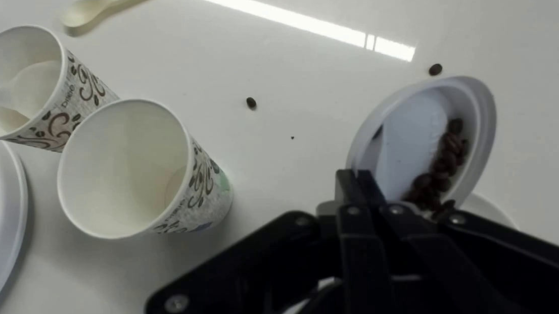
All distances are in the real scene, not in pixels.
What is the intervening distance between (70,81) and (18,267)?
20.3 cm

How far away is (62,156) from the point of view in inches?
9.26

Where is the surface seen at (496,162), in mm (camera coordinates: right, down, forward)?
(171, 4, 288)

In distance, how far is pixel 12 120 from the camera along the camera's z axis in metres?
0.278

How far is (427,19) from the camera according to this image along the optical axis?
335 millimetres

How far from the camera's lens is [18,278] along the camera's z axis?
1.148ft

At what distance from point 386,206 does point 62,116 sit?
24.1 centimetres

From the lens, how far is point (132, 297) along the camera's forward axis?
32.0cm

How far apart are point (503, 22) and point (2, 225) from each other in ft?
1.545

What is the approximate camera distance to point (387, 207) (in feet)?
0.431

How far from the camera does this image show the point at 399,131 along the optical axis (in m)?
0.180

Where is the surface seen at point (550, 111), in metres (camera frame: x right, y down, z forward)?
(0.215, -0.036, 0.290)

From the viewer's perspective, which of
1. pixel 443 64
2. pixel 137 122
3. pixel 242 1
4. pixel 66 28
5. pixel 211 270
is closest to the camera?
pixel 211 270

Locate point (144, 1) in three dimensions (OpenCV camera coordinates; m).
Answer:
(-0.149, -0.172, 0.411)

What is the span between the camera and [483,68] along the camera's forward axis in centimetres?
31.1

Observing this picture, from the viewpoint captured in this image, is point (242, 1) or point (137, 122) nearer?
point (137, 122)

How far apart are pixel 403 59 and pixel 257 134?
0.148 meters

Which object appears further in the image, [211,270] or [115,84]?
[115,84]

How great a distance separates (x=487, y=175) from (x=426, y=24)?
0.481ft

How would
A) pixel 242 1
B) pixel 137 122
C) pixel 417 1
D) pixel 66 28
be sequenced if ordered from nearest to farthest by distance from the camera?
pixel 137 122
pixel 417 1
pixel 242 1
pixel 66 28

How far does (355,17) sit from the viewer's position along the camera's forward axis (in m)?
0.351

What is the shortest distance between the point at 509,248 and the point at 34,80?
31.4 centimetres

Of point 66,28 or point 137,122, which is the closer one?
point 137,122
